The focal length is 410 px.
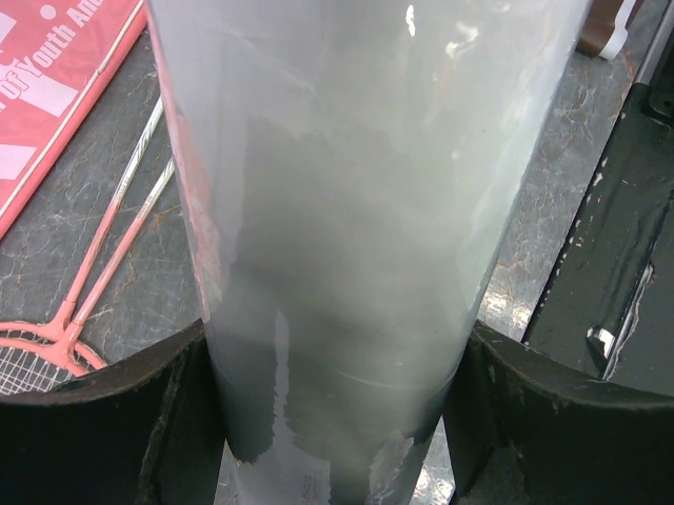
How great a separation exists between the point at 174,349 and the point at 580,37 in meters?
0.408

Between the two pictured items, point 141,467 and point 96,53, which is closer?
point 141,467

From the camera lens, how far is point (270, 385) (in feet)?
0.283

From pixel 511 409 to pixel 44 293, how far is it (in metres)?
0.357

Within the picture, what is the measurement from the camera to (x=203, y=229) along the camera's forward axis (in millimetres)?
72

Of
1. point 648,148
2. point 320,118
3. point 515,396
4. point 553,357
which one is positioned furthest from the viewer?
point 648,148

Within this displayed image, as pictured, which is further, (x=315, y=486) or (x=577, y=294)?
(x=577, y=294)

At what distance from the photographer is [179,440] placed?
89 millimetres

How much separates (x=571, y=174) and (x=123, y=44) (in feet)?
1.284

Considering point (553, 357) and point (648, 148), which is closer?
point (553, 357)

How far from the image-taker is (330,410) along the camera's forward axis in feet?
0.286

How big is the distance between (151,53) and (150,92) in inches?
1.47

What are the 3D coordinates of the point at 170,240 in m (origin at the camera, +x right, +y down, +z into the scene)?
(-0.137, -0.011, 0.326)

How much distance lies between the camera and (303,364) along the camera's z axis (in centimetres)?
8.0

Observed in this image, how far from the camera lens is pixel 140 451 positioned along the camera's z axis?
2.90 inches

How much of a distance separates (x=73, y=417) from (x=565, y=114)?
0.395 metres

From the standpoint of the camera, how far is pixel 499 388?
83 millimetres

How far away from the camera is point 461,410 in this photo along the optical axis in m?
0.105

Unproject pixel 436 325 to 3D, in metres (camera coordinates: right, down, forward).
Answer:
(0.018, 0.014, 0.080)

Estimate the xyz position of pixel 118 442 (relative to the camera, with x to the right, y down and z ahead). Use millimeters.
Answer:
(-37, 31, 67)

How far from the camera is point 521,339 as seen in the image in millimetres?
314

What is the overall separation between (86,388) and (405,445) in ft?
0.234

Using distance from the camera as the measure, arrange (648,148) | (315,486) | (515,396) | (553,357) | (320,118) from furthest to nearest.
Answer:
(648,148) > (553,357) > (315,486) > (515,396) > (320,118)
